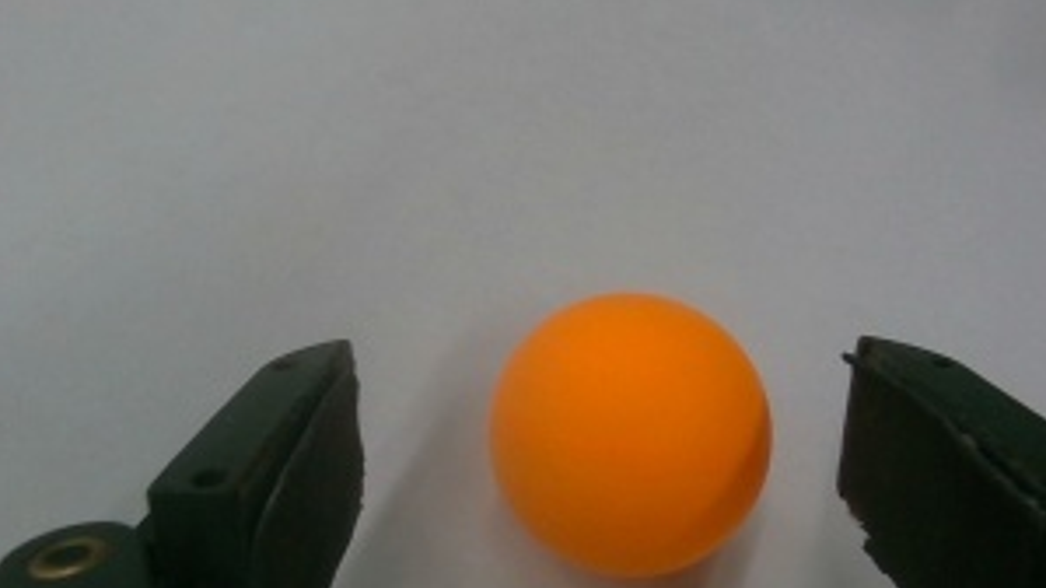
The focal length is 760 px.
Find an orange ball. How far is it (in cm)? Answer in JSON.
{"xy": [631, 435], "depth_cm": 9.5}
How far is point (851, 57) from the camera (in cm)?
21.5
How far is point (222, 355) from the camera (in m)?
0.136
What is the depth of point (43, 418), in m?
0.126
